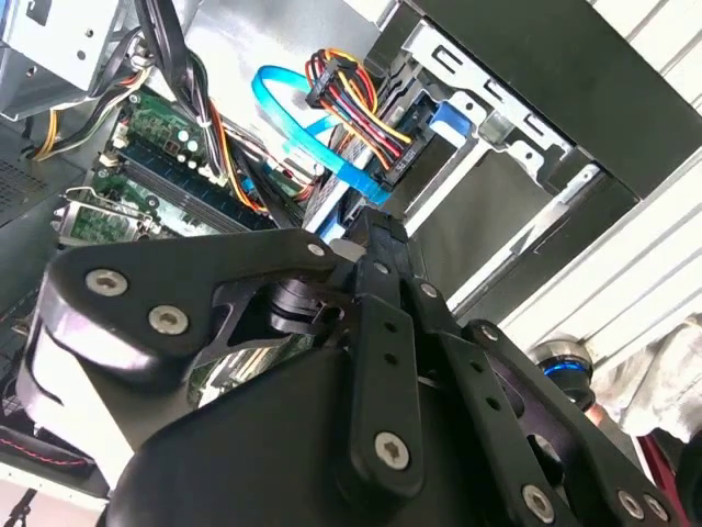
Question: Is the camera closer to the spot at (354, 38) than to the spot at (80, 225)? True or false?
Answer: True.

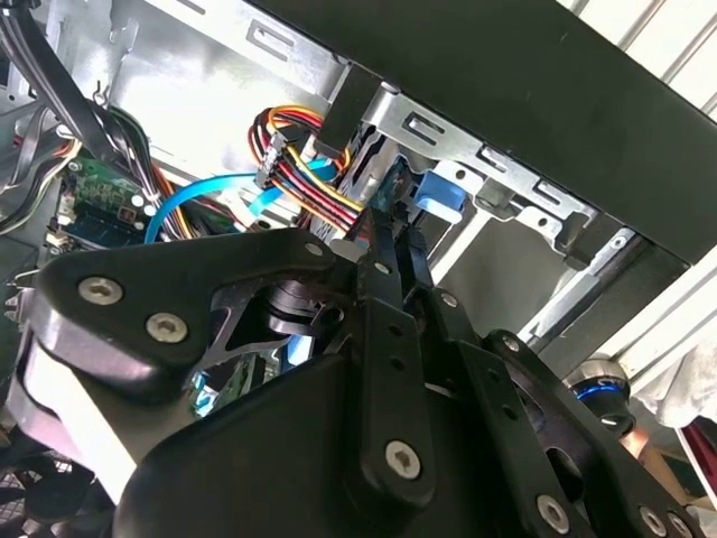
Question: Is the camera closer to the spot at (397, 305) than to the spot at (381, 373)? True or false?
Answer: False.

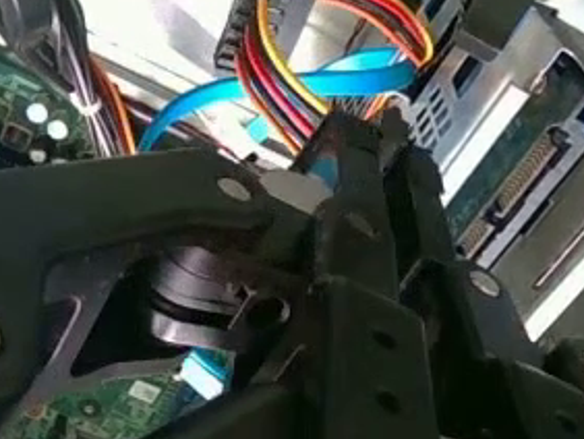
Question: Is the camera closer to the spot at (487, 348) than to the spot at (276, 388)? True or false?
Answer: False.

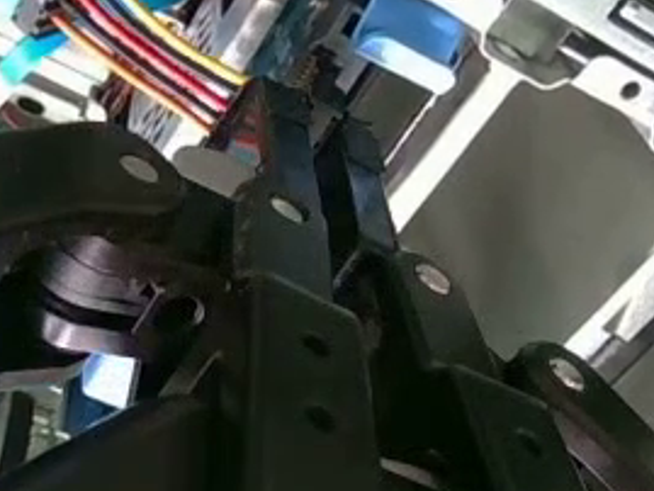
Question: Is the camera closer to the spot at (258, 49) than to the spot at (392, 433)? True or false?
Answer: False.

